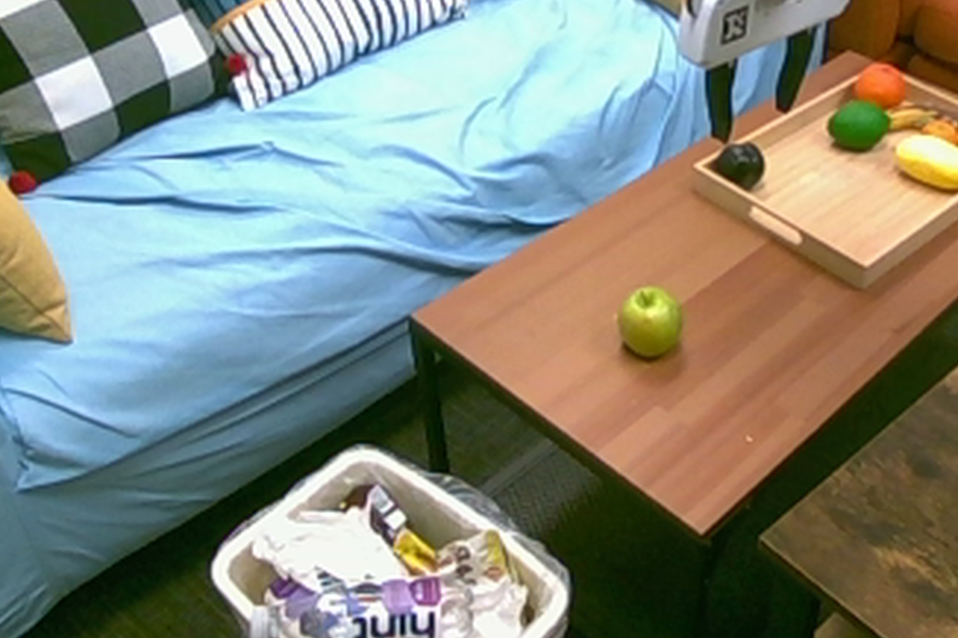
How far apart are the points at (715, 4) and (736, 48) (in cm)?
6.0
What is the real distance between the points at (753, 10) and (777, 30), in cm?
4.4
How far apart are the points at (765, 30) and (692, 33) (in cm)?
8.2
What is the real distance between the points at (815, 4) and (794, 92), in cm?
9.8
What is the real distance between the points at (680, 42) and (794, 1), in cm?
12.2
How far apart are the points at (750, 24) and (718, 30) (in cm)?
4.2
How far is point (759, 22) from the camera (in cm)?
105.5
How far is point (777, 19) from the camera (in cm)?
107.1
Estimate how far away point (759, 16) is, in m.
1.052
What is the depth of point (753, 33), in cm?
105.7
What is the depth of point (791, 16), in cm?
108.4
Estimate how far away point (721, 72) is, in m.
1.070
